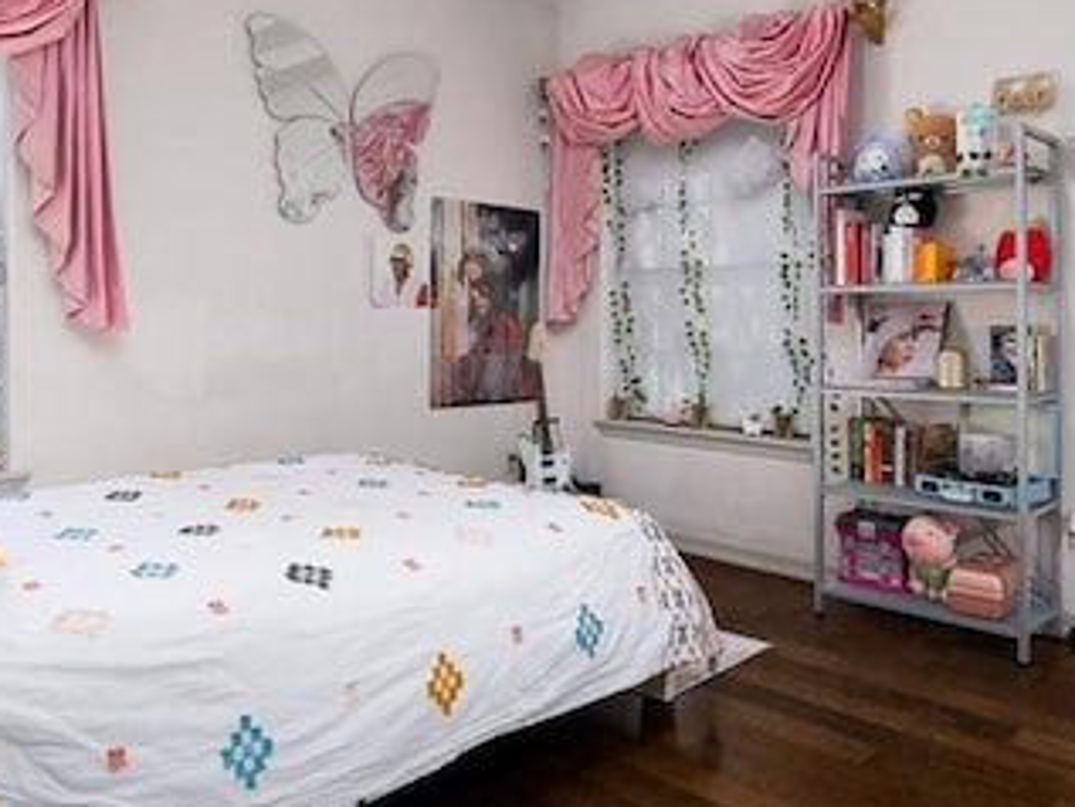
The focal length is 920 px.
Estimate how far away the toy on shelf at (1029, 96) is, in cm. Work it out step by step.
Edge pixels: (991, 93), (1058, 93)
Real size ≈ 23.9 cm
Size in pixels = 1058 − 991 = 67 px
Depth = focal length × real size / size in pixels = 920 × 23.9 / 67 = 328.2 cm
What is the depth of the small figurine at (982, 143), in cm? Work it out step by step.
Edge pixels: (982, 101), (982, 175)
Real size ≈ 25.9 cm
Size in pixels = 175 − 101 = 74 px
Depth = focal length × real size / size in pixels = 920 × 25.9 / 74 = 322.0 cm
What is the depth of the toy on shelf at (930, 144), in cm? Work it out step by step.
Edge pixels: (929, 108), (929, 174)
Real size ≈ 24.6 cm
Size in pixels = 174 − 108 = 66 px
Depth = focal length × real size / size in pixels = 920 × 24.6 / 66 = 342.9 cm
